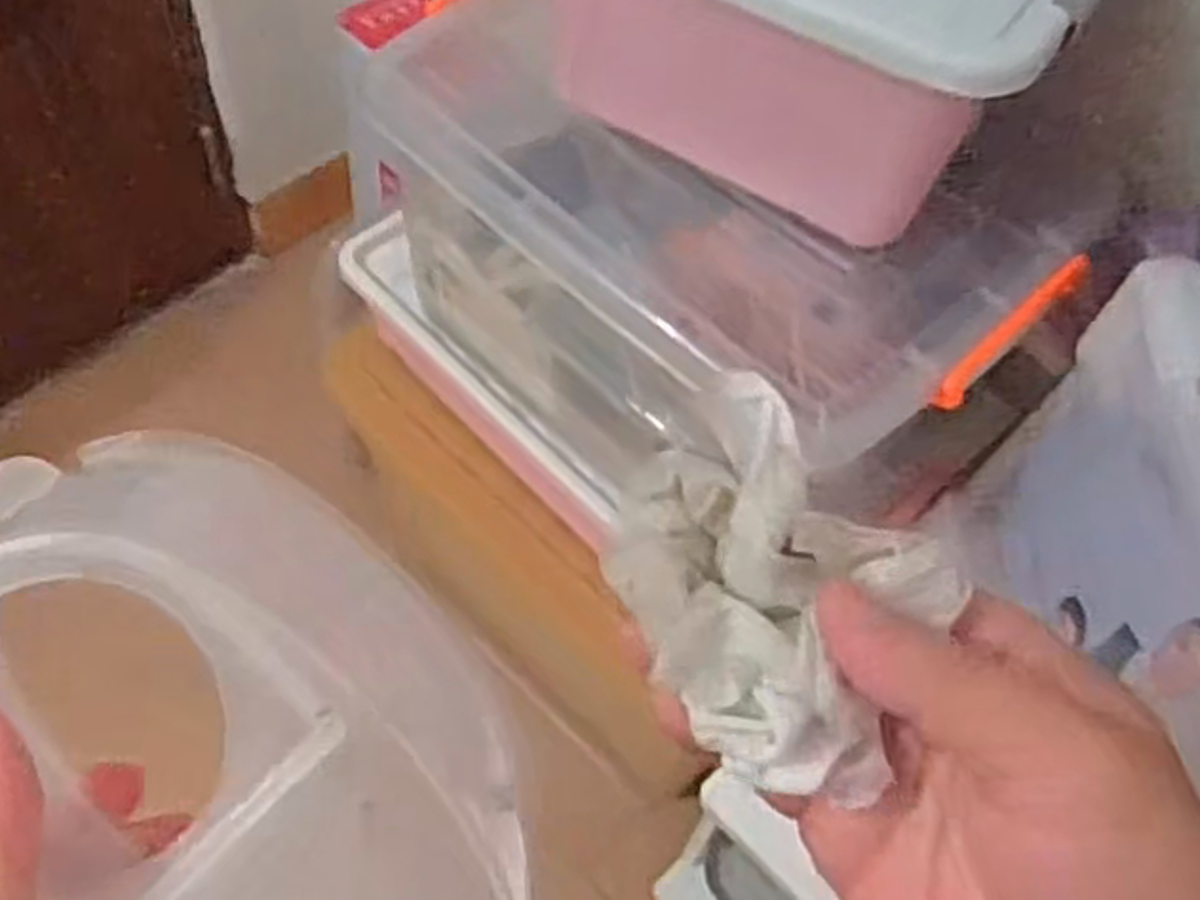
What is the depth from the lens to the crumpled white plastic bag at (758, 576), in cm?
27.9
